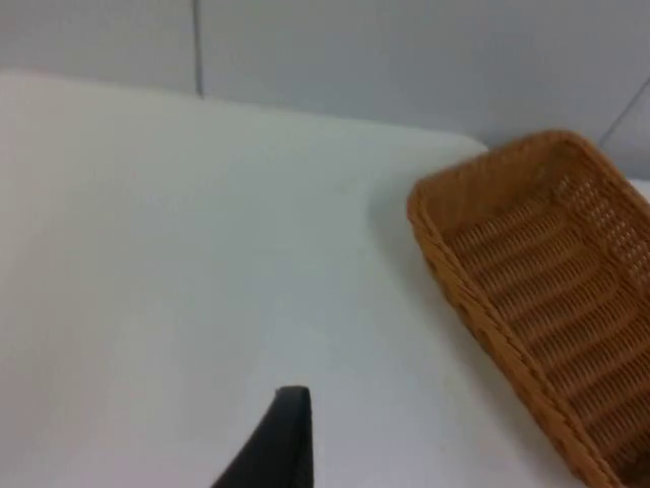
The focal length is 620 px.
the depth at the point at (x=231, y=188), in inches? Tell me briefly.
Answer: The point at (x=231, y=188) appears at a camera distance of 21.8 in.
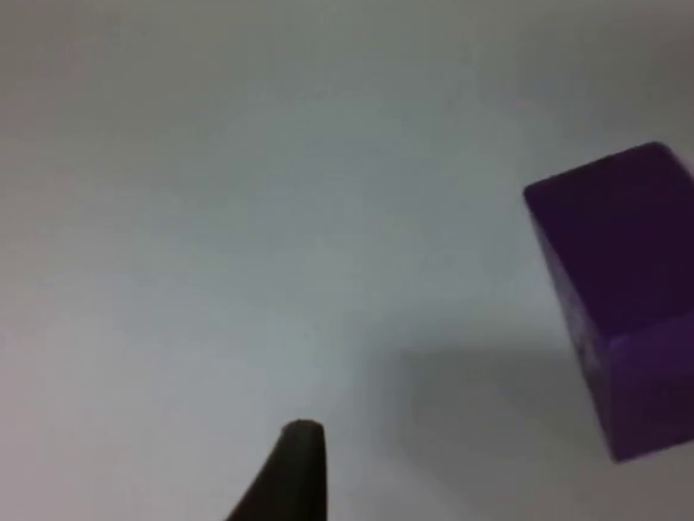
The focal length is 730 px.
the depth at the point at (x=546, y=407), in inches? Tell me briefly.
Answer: The point at (x=546, y=407) appears at a camera distance of 6.2 in.
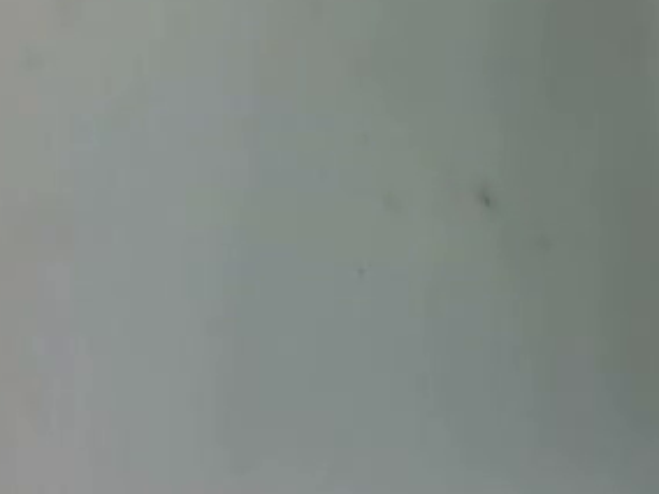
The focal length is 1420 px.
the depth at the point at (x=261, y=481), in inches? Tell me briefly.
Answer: The point at (x=261, y=481) appears at a camera distance of 11.6 in.
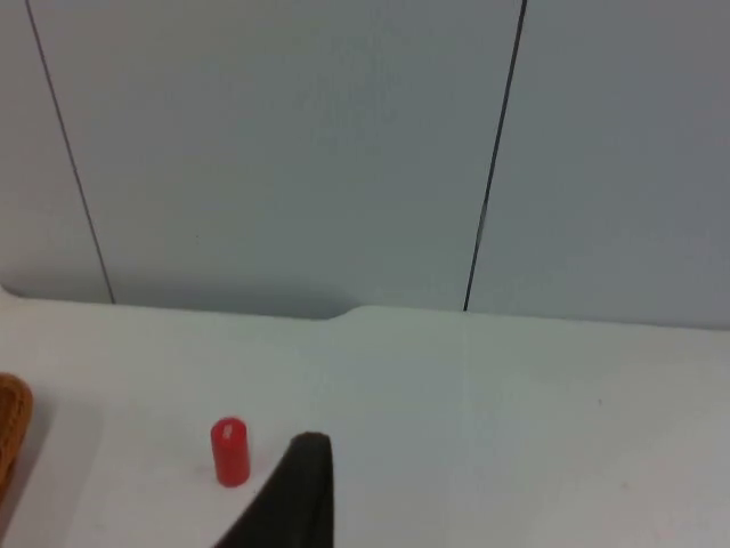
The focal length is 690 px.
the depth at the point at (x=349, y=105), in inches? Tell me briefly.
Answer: The point at (x=349, y=105) appears at a camera distance of 24.1 in.
